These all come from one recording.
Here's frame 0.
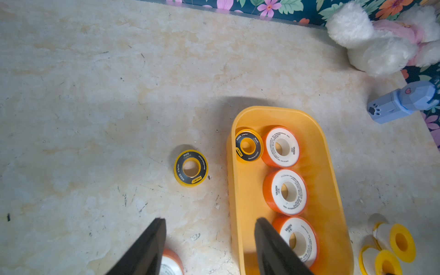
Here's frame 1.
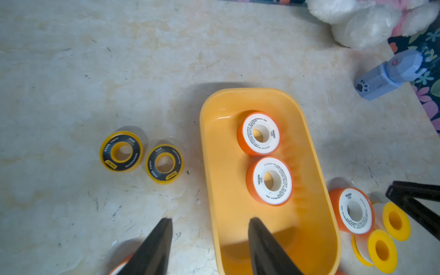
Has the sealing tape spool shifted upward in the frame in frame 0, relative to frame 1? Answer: no
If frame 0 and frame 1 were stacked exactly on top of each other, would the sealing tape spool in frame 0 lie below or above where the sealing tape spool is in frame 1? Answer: below
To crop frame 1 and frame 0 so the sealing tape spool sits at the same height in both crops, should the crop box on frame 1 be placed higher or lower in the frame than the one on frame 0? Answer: higher
